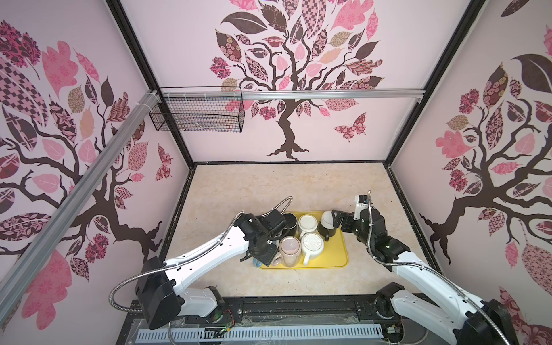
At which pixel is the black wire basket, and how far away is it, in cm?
(177, 108), 96.6 cm
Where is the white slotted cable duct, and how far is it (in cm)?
(353, 329), 71.9 cm
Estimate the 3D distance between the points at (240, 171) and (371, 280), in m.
0.83
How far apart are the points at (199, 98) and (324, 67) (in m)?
0.56
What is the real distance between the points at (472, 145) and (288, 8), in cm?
80.1
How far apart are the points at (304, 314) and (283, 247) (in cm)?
24.3
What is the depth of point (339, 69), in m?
0.89
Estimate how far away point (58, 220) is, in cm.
50.0
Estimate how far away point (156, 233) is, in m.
0.94
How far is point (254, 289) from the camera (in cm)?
80.6
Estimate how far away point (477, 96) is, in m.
0.72
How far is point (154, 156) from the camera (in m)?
0.87
